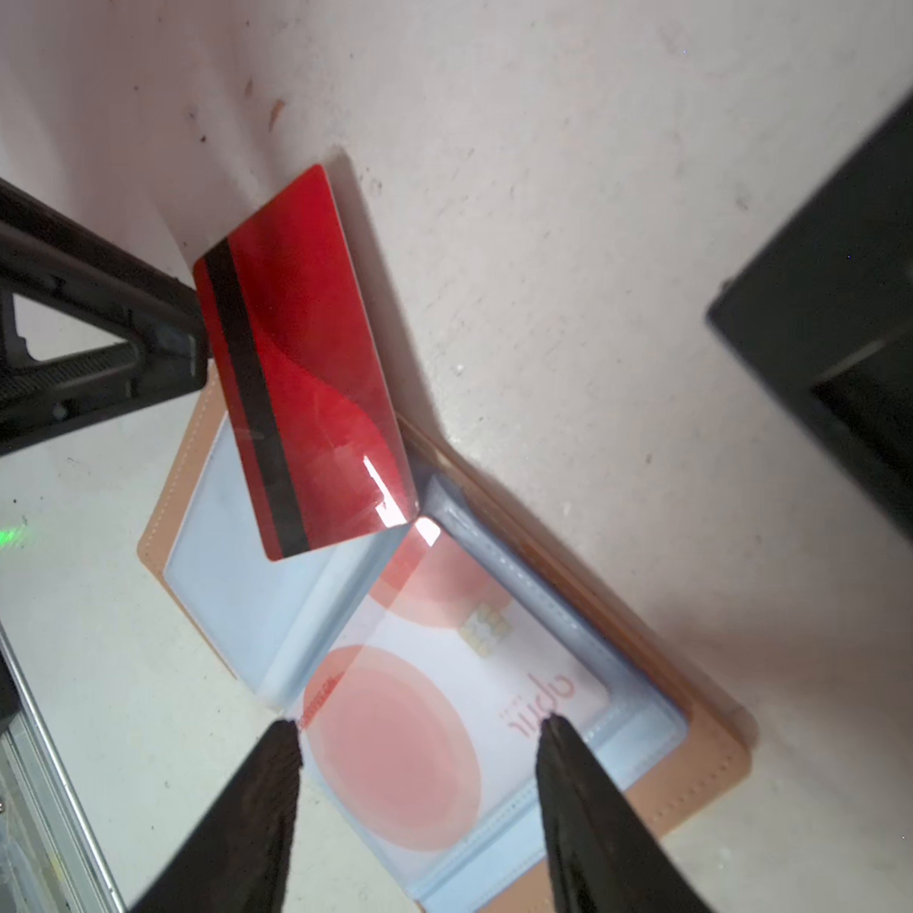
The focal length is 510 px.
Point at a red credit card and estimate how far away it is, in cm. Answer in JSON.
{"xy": [292, 347], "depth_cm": 13.4}
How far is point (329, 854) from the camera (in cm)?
16.8
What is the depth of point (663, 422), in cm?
10.0
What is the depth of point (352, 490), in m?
0.129
